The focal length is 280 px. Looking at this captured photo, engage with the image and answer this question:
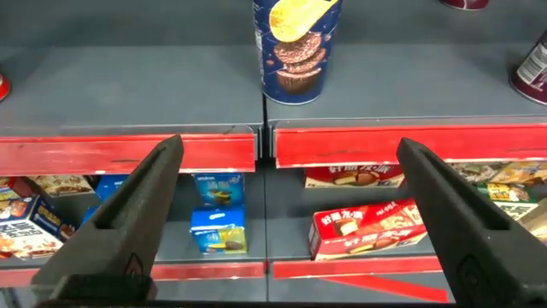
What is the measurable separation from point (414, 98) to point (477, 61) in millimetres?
113

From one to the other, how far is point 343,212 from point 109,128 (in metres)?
0.40

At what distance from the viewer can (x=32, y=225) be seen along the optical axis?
471 millimetres

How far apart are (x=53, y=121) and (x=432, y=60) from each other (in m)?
0.40

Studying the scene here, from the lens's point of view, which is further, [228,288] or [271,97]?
[228,288]

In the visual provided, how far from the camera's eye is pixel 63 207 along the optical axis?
1.980ft

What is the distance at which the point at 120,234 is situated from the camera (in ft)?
0.24

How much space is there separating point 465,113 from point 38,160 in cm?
40.9

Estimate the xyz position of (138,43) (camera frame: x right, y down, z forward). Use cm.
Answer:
(-16.4, -13.4, 34.2)

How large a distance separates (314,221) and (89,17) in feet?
1.53

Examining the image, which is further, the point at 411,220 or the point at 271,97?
the point at 411,220

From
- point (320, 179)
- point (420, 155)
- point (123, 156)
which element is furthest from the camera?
point (320, 179)

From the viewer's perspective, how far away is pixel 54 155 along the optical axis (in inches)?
10.11

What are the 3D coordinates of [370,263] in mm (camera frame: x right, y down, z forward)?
(196, 224, 563)

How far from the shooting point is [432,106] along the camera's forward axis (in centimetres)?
27.9

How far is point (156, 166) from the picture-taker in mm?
100

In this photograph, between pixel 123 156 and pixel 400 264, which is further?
pixel 400 264

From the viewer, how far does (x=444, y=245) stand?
91 millimetres

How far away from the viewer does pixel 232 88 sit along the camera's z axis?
11.51 inches

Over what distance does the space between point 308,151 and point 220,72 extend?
131 millimetres

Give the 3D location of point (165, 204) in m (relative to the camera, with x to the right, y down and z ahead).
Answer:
(-0.040, 0.019, 0.103)

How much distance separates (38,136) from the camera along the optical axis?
0.25 m

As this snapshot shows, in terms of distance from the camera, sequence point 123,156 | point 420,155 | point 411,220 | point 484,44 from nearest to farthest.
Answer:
point 420,155 → point 123,156 → point 484,44 → point 411,220
